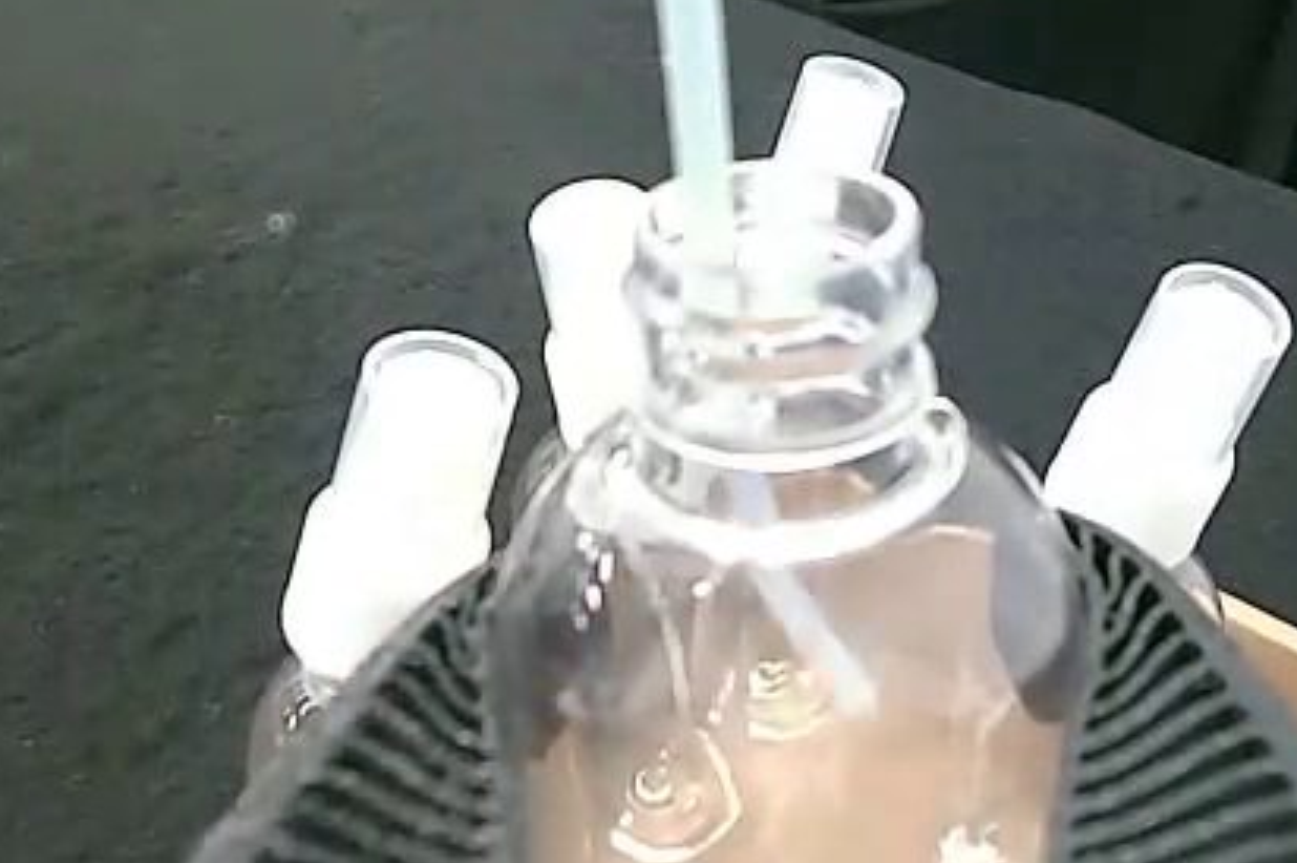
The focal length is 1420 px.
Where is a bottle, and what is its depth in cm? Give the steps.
Position in the image: (791, 615)
Edges: (502, 617), (1078, 617)
Apparent size = 1078 − 502 = 576 px
True size ≈ 4.4 cm
Distance from the camera = focal length × true size / apparent size = 1420 × 4.4 / 576 = 10.8 cm
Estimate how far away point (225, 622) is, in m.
0.303
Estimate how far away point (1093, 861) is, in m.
0.089
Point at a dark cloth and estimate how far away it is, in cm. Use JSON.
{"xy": [266, 99], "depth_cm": 44.5}
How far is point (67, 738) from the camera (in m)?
0.281
